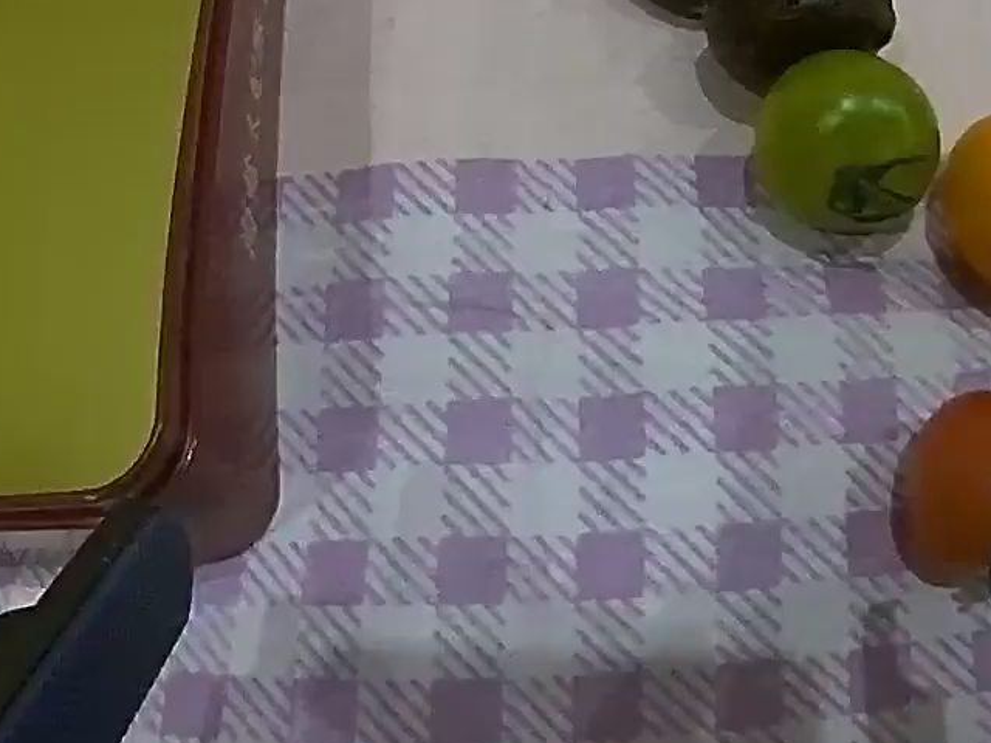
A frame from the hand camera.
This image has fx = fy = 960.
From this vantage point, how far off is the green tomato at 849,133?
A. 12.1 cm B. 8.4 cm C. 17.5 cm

C. 17.5 cm

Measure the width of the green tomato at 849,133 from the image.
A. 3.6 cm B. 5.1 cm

A. 3.6 cm

